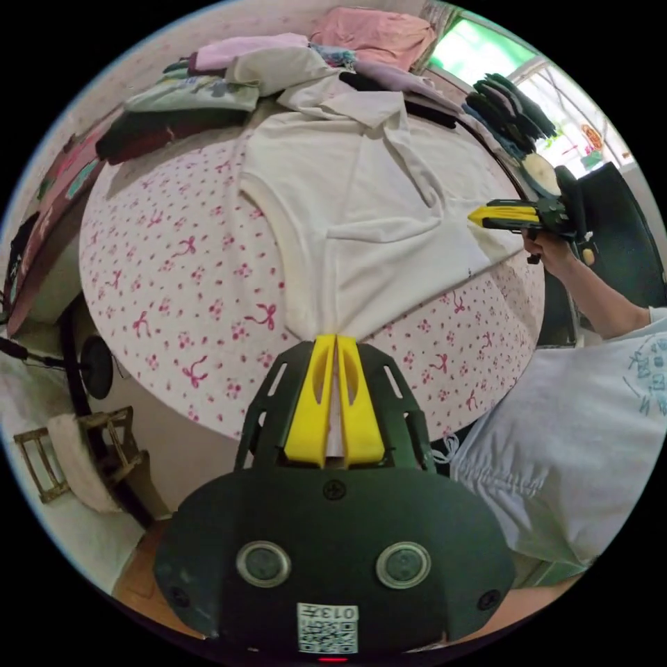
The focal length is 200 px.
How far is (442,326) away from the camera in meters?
0.227

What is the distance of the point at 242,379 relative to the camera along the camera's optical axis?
168 millimetres

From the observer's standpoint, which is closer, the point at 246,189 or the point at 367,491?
the point at 367,491

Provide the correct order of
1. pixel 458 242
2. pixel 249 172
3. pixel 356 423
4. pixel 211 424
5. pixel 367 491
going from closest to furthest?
pixel 367 491, pixel 356 423, pixel 211 424, pixel 249 172, pixel 458 242

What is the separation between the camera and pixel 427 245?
0.764 ft

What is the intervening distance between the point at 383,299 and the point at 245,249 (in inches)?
6.16

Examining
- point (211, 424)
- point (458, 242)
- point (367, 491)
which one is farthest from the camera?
point (458, 242)

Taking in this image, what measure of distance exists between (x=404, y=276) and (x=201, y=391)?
252 mm

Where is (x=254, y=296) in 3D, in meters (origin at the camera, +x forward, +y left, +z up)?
(0.178, 0.078, 0.040)

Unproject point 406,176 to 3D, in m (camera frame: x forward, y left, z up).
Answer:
(0.244, -0.116, 0.265)

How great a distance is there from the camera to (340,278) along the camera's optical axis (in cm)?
19.5

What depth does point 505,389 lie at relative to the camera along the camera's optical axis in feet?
0.841

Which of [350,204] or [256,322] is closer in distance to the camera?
[256,322]

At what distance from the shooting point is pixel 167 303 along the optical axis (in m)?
0.155

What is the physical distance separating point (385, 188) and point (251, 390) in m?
0.308

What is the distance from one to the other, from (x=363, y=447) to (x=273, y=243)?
0.201 m

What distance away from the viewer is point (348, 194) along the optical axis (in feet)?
0.694

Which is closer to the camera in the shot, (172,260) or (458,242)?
(172,260)

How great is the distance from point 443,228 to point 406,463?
0.317 m

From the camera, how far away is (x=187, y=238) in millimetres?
164

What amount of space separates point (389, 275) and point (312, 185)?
6.02 inches

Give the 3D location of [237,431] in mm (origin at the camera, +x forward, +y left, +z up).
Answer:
(162, 95, -91)

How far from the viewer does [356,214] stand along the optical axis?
211 mm
